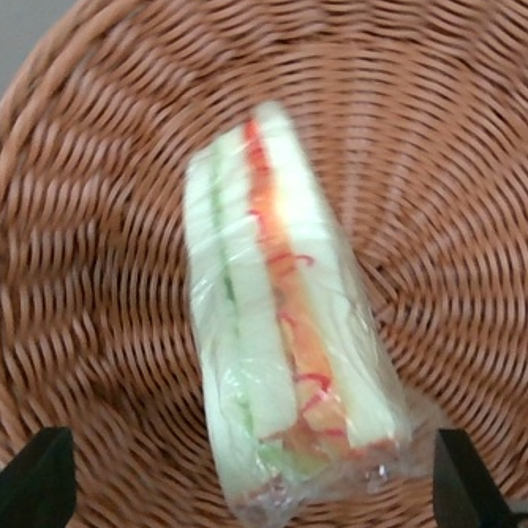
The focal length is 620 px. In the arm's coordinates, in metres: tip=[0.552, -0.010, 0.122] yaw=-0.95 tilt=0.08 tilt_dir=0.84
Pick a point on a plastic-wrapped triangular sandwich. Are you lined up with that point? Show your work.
Plastic-wrapped triangular sandwich: at (275, 328)
Going straight down, the gripper lands at: (259, 438)
Offset right in the image ≈ 0.005 m
Offset up in the image ≈ 0.027 m
Image right, in the arm's axes = (cos(yaw), sin(yaw)) = (cos(-0.95), sin(-0.95)) = (0.582, -0.813)
Image up, in the arm's axes = (-sin(yaw), cos(yaw)) = (0.813, 0.582)
Move = offset right × image right + offset up × image up = 0.005 × (0.582, -0.813) + 0.027 × (0.813, 0.582) = (0.025, 0.012) m
New position = tip + move = (0.552, -0.010) + (0.025, 0.012) = (0.577, 0.002) m
Length of the move = √(0.025² + 0.012²) = 0.028 m
Lined up (within 0.02 m)? 0.028 ≥ 0.02, so no
